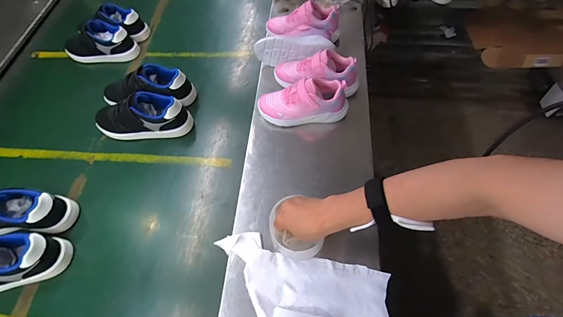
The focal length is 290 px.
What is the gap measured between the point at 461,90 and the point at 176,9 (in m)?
1.358

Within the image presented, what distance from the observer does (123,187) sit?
2.105 ft

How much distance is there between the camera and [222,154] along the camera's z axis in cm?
66.3

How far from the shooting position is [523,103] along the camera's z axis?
52.61 inches

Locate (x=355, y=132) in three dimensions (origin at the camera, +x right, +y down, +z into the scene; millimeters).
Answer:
(165, -59, 649)

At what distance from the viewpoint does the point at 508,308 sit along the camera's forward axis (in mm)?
1009

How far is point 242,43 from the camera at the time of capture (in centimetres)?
83.3

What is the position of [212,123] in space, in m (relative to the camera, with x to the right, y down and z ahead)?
(-0.171, -0.086, 0.714)

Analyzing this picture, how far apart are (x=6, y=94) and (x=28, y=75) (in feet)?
0.247

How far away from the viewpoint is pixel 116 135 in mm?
694

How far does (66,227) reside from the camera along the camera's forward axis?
0.599m

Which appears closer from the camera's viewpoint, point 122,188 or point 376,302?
point 376,302

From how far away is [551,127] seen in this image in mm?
1339

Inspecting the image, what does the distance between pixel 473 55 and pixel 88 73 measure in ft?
4.712

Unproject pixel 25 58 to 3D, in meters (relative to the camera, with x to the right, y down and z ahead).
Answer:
(-0.754, -0.294, 0.856)

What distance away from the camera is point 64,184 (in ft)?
2.134

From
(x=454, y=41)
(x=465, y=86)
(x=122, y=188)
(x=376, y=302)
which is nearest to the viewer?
(x=376, y=302)

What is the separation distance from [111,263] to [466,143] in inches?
59.41

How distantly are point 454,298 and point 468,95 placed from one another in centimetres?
93.4

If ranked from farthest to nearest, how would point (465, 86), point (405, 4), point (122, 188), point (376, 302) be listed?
point (465, 86)
point (405, 4)
point (122, 188)
point (376, 302)

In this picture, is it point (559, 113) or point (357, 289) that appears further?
point (559, 113)

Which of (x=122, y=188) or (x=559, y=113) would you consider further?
(x=559, y=113)

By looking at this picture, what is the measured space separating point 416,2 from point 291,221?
103.7 centimetres
